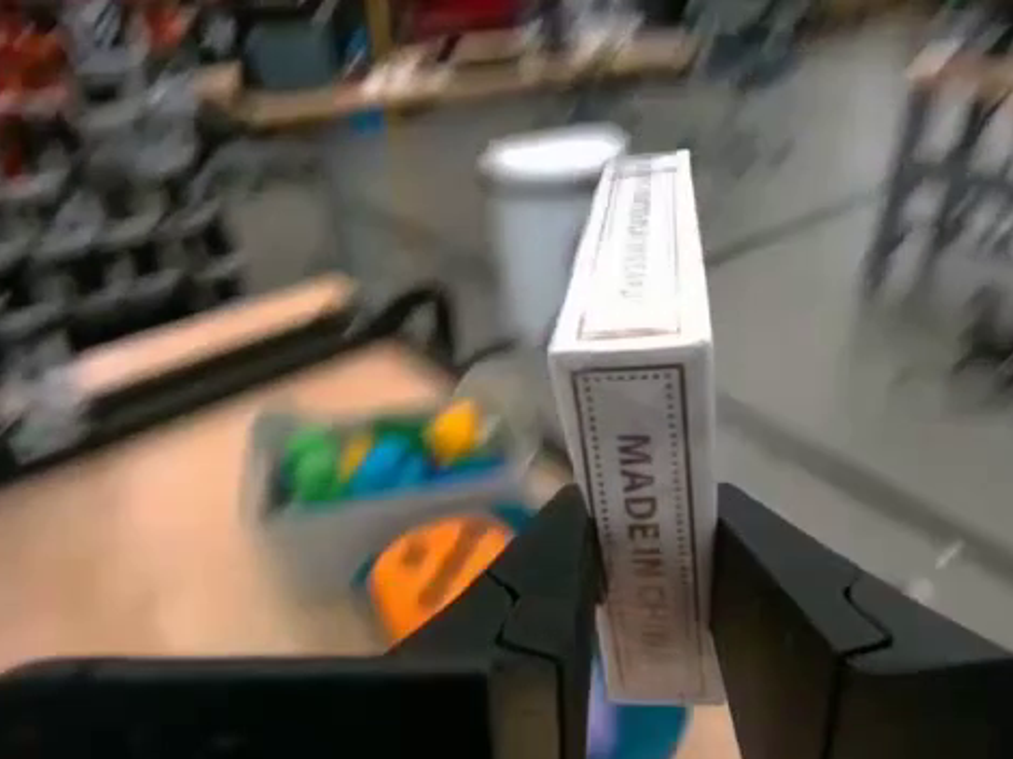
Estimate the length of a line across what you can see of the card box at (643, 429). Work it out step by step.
Physical size ~ 1.8 cm
Endpoints: (564, 433), (714, 427)
Size in pixels = sqrt((714 - 564)**2 + (433 - 427)**2) = 150 px
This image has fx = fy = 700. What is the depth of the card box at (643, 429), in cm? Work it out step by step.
Distance = focal length * physical size / size in pixels = 700 * 1.8 / 150 = 8.4 cm
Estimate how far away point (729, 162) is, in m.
4.038
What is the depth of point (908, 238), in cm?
301.8
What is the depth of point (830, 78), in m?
5.067
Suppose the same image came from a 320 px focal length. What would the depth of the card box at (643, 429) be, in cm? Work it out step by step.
Distance = focal length * physical size / size in pixels = 320 * 1.8 / 150 = 3.8 cm
